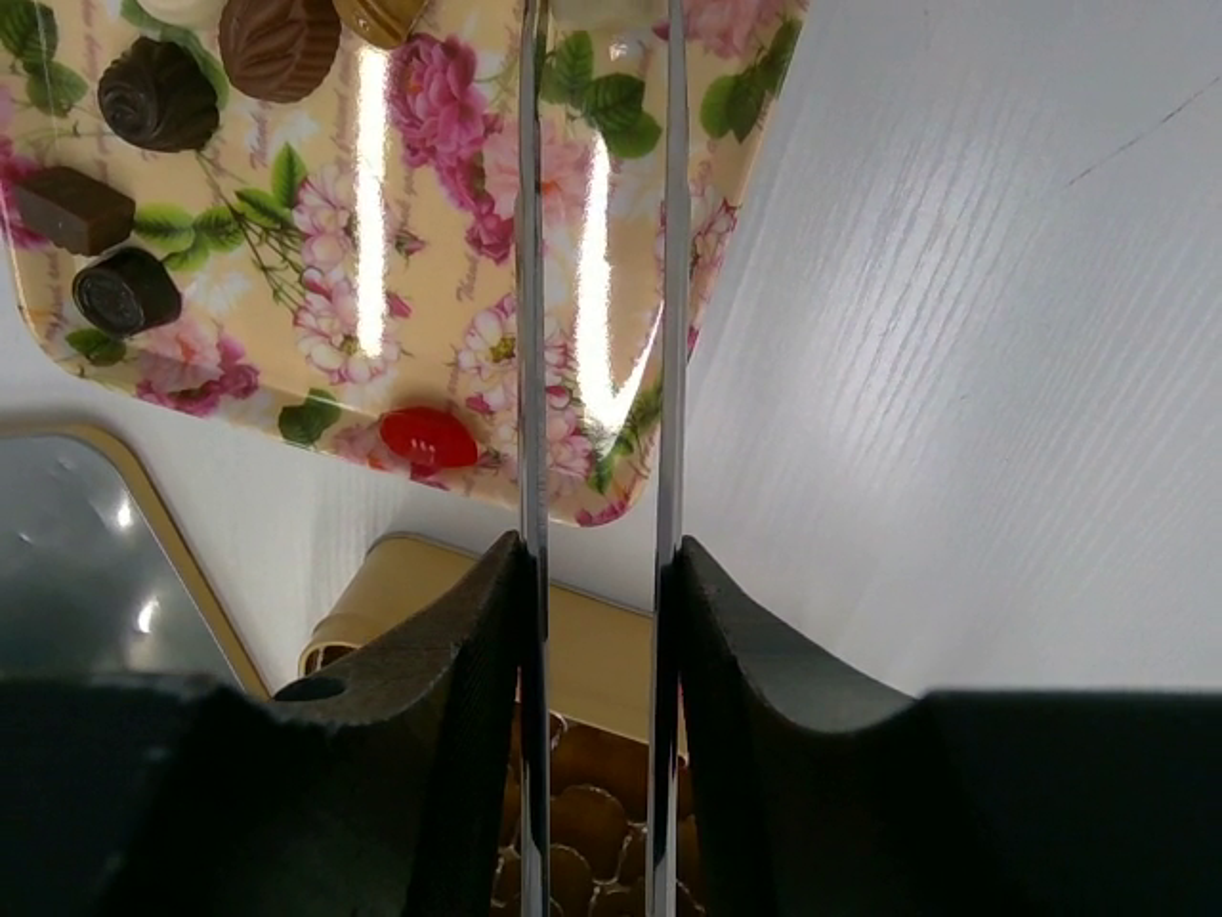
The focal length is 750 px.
- Is the red sweet too wide for the jaws at an opening of 1 centimetre?
[1] Yes
[2] No
- [1]
- Right or left? Which way must the tray @ x=333, y=239 be moved for it to appear horizontally centred in the photo?
[1] right
[2] left
- [1]
